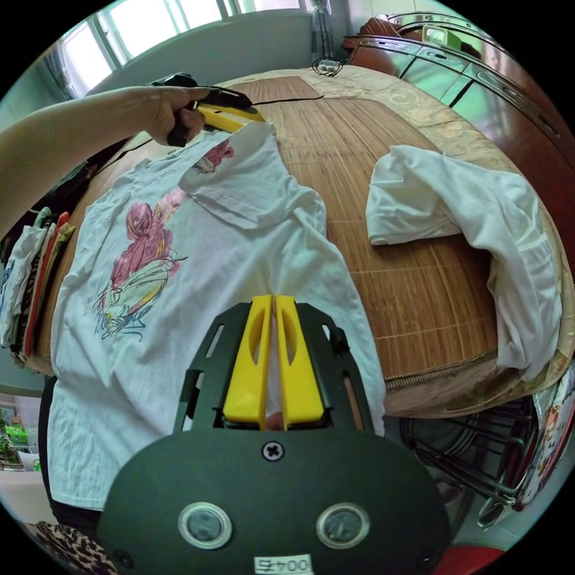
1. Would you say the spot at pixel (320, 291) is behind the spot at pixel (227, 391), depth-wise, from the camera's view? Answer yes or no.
yes
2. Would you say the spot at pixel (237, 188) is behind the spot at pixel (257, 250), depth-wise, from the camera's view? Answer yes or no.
yes
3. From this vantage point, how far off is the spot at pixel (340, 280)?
17.9 cm
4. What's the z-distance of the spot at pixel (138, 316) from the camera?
18.8 cm
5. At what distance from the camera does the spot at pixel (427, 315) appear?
16.5 cm
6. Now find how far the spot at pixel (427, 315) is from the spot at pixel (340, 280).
9.9 cm
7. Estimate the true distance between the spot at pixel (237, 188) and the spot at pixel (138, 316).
22.1 cm
